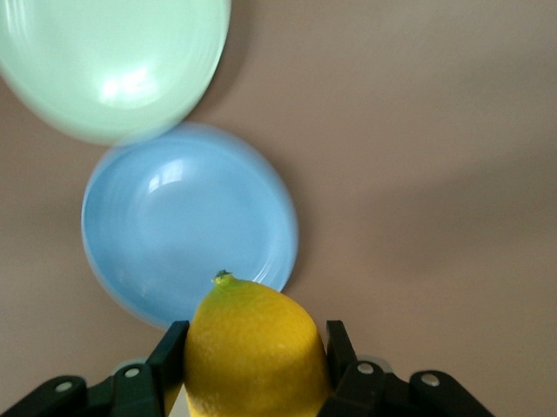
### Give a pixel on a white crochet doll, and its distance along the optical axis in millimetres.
I can't tell, because I don't see any white crochet doll.

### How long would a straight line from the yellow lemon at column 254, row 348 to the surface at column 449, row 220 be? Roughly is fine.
251 millimetres.

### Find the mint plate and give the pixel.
column 114, row 61

